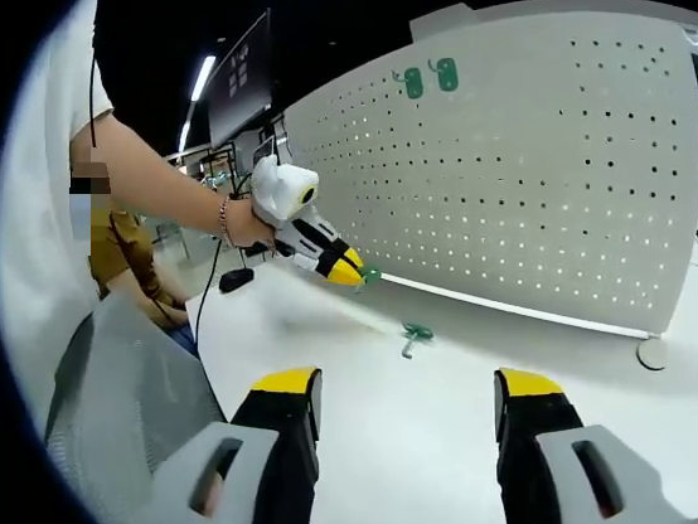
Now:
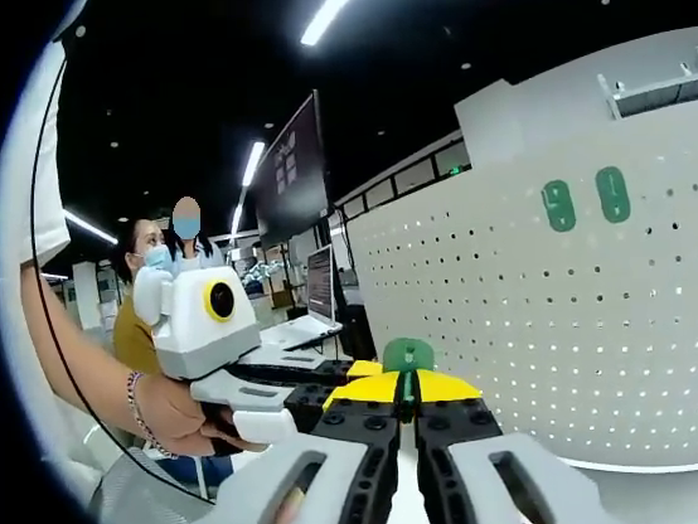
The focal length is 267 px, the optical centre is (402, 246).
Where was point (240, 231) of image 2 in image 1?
[187, 147]
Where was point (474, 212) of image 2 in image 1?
[364, 91]
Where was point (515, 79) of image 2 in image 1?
[476, 6]
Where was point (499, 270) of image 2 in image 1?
[378, 127]
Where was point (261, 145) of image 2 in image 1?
[212, 59]
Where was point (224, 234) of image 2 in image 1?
[174, 153]
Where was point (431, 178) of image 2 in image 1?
hidden
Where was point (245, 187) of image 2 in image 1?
[193, 101]
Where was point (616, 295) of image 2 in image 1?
[450, 139]
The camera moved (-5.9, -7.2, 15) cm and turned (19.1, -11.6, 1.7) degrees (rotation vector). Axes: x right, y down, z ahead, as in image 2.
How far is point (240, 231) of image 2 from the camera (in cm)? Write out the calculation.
Match in image 1: (187, 147)
Lens distortion: too large to triangulate
Depth ≈ 528.9 cm
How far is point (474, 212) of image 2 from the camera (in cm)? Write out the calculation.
Match in image 1: (364, 91)
Lens distortion: too large to triangulate
Depth ≈ 27.4 cm
